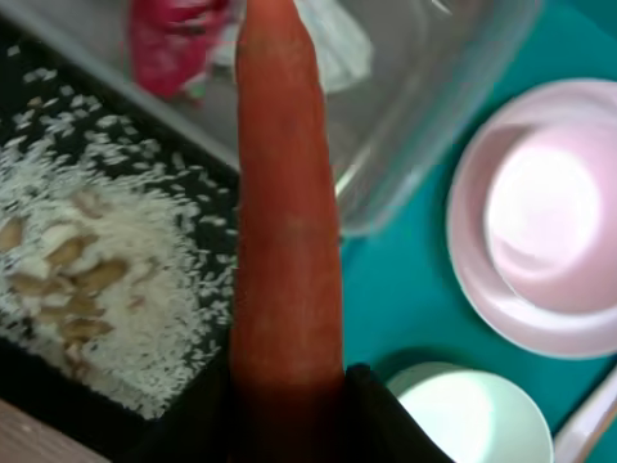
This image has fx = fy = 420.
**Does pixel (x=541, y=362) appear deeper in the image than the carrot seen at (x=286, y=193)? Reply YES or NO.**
YES.

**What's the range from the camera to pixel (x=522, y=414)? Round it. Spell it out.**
Twenty-seven centimetres.

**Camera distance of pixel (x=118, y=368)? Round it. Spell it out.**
Twenty-seven centimetres.

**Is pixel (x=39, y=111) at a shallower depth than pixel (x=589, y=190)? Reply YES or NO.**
YES.

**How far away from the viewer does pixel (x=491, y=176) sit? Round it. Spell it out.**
Twenty-eight centimetres.

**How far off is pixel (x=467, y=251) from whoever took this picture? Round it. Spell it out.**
Twenty-nine centimetres.

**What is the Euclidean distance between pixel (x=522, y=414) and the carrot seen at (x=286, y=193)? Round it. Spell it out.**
Twenty-seven centimetres.

